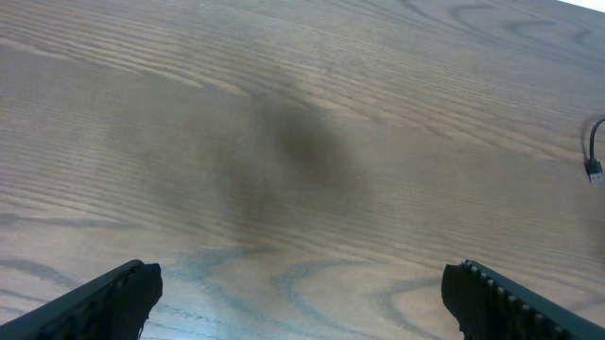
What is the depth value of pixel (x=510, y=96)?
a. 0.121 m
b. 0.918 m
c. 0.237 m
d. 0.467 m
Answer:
d
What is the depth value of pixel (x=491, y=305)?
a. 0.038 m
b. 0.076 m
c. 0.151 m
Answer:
b
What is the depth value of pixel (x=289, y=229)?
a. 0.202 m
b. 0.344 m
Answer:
b
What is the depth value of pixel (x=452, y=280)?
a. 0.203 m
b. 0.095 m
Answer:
b
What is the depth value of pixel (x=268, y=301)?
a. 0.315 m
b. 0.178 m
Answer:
a
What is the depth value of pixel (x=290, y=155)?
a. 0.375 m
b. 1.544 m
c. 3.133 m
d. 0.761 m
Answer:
a
